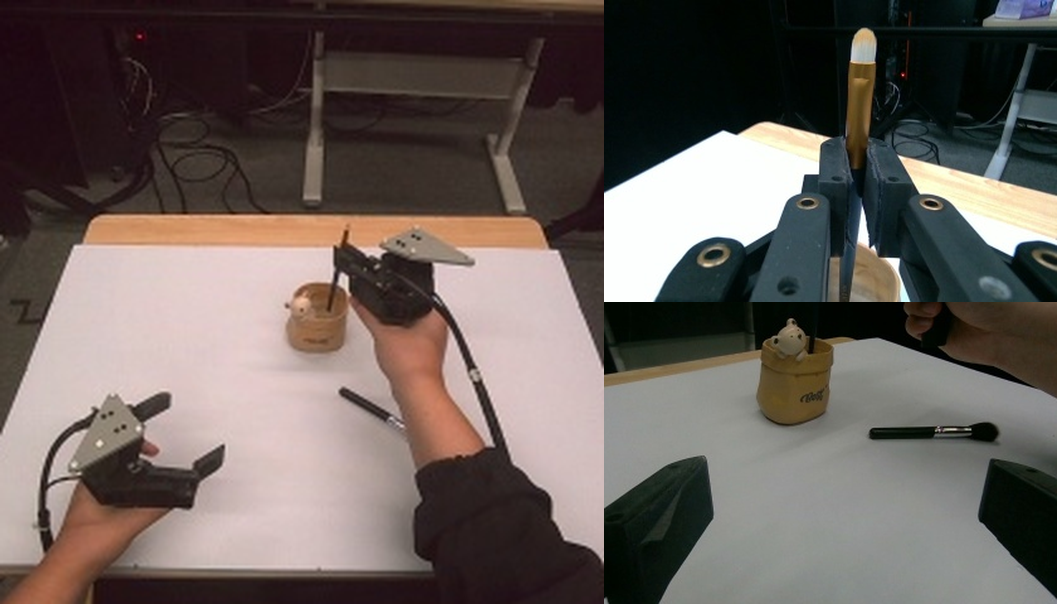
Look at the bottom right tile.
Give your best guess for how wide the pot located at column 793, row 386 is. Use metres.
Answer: It measures about 0.074 m.
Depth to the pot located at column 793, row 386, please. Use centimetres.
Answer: The depth is 27.8 cm.
